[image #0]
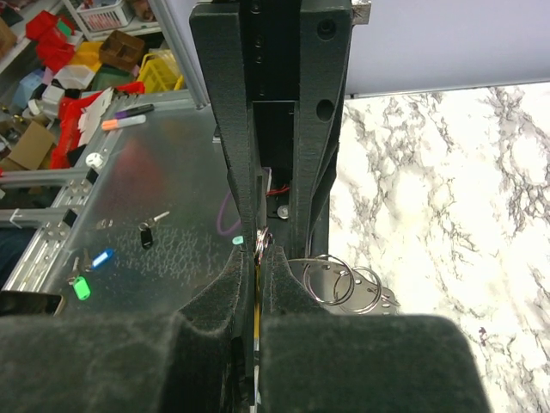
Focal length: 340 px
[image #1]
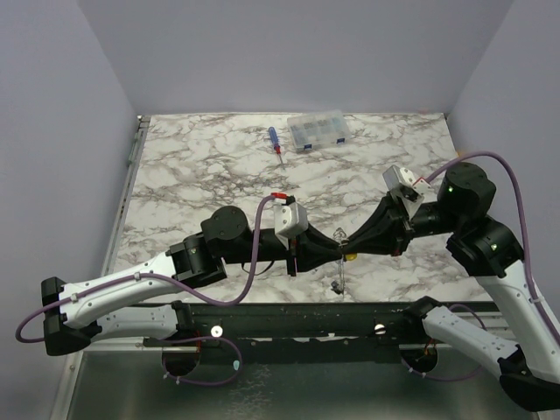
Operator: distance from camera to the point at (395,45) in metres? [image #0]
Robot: Somewhere near 0.722 m.
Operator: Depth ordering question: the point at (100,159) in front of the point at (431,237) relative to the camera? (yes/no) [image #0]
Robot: no
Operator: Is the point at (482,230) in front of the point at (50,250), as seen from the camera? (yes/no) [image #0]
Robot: yes
